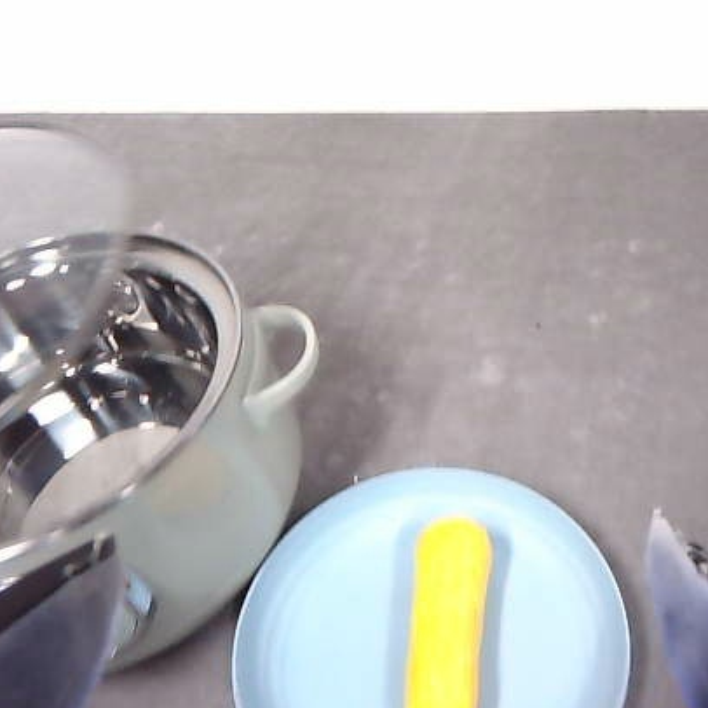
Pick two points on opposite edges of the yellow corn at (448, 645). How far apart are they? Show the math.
Real span ~ 3.3 cm
Edges: (410, 643), (478, 648)
Span in pixels = sqrt((478 - 410)**2 + (648 - 643)**2) = 68 px
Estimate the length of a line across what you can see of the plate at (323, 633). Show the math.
Real span ~ 19.8 cm
Edges: (236, 642), (628, 650)
Span in pixels = sqrt((628 - 236)**2 + (650 - 642)**2) = 392 px
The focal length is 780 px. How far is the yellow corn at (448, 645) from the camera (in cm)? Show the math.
Depth = focal length * real span / span in pixels = 780 * 3.3 / 68 = 37.9 cm
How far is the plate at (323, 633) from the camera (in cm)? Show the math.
Depth = focal length * real span / span in pixels = 780 * 19.8 / 392 = 39.4 cm
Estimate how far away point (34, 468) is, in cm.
49.6
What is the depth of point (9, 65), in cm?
88.0
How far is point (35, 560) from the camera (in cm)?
34.1
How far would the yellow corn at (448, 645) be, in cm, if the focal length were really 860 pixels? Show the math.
Depth = focal length * real span / span in pixels = 860 * 3.3 / 68 = 41.7 cm
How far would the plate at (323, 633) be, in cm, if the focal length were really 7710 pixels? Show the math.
Depth = focal length * real span / span in pixels = 7710 * 19.8 / 392 = 389.4 cm
